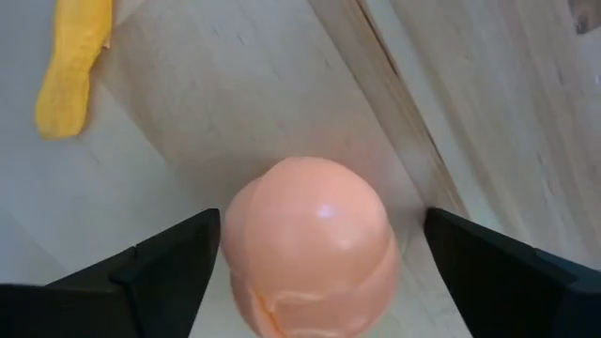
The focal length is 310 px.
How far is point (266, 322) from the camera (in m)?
0.081
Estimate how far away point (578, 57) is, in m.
0.084
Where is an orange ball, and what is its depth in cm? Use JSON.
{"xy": [312, 252], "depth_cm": 7.7}
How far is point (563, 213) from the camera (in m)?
0.102
